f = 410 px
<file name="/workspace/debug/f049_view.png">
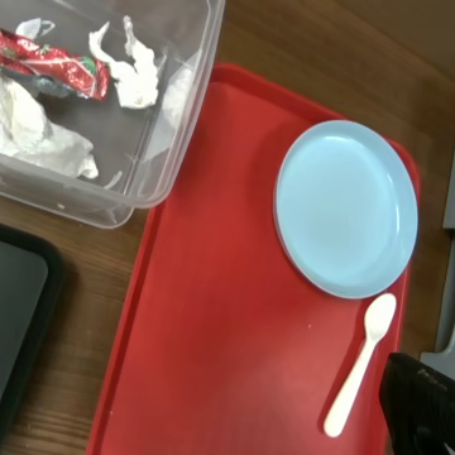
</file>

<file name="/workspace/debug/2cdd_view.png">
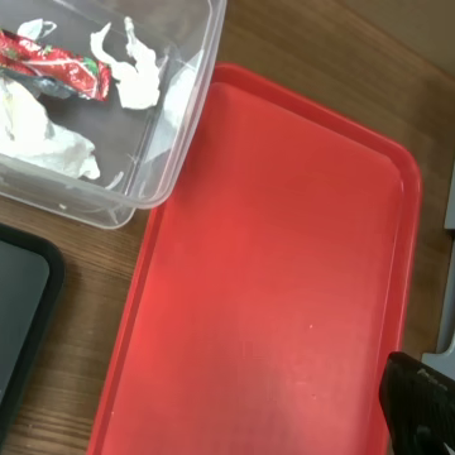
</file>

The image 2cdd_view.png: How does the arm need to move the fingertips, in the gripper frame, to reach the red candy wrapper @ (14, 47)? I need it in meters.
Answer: left 0.13; up 0.06; forward 0.26
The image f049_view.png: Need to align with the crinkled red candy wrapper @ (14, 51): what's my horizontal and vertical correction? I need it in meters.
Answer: left 0.13; up 0.06
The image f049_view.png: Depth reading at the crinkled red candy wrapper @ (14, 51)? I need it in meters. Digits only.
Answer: 0.31
